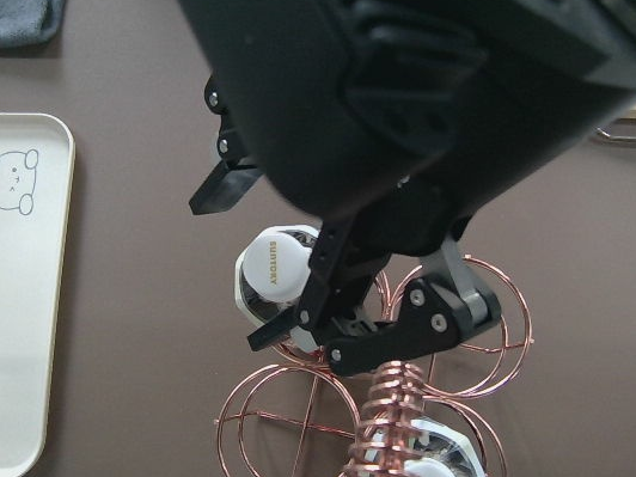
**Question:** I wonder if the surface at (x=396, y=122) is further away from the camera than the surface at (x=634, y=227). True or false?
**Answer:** false

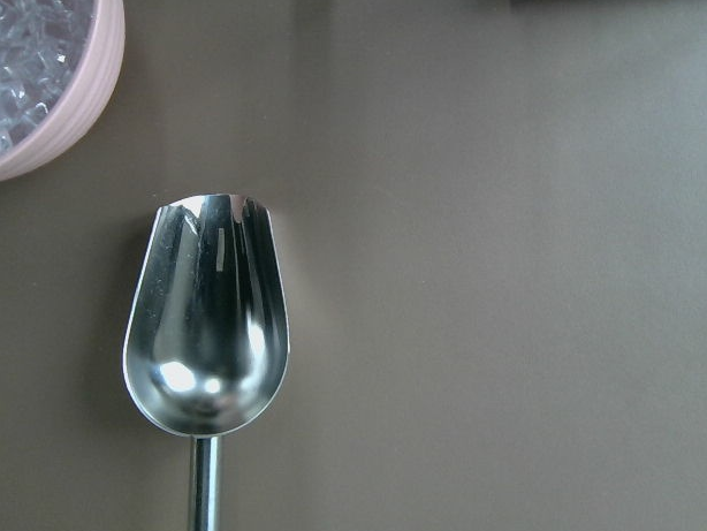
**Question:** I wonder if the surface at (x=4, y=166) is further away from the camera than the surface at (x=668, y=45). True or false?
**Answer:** false

